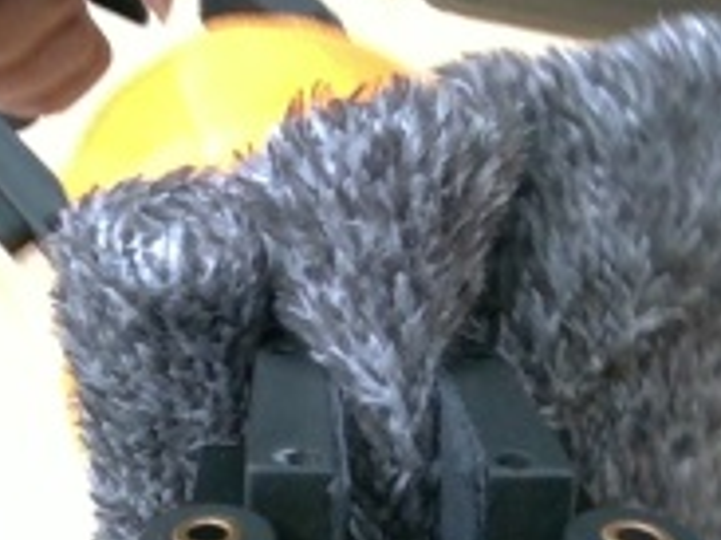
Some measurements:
Question: What's the distance to the grey fur at pixel (x=553, y=218) from the camera position, in cm?
Answer: Approximately 9.1 cm.

Question: What's the distance to point (x=380, y=317) from the camera position, in cm?
Answer: Approximately 8.3 cm.

Question: What's the distance to point (x=608, y=404) from the camera position, in cm?
Answer: Approximately 9.7 cm.

Question: What's the distance to point (x=403, y=163) from the camera position, in cm?
Answer: Approximately 8.1 cm.

Question: What's the distance to point (x=675, y=128) from the camera position, in cm?
Answer: Approximately 9.1 cm.

